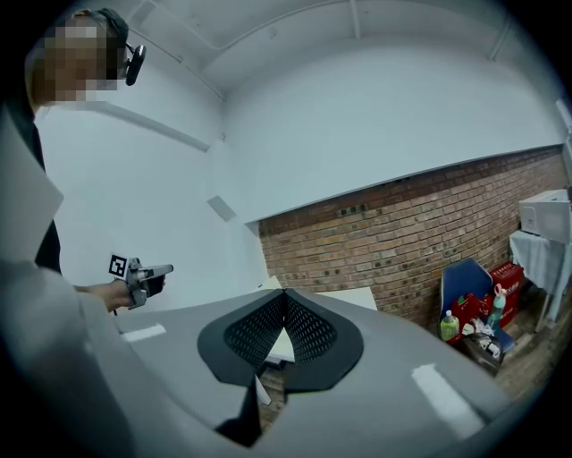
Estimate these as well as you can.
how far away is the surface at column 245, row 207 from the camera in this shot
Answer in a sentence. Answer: The surface at column 245, row 207 has a depth from the camera of 106.0 cm.
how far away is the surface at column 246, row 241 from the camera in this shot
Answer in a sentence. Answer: The surface at column 246, row 241 has a depth from the camera of 105.9 cm.
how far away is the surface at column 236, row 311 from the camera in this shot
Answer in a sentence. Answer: The surface at column 236, row 311 has a depth from the camera of 6.8 cm.
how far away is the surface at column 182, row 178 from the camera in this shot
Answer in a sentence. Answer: The surface at column 182, row 178 has a depth from the camera of 80.7 cm.
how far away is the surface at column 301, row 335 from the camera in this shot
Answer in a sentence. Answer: The surface at column 301, row 335 has a depth from the camera of 7.7 cm.
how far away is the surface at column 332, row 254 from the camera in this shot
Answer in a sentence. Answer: The surface at column 332, row 254 has a depth from the camera of 93.8 cm.
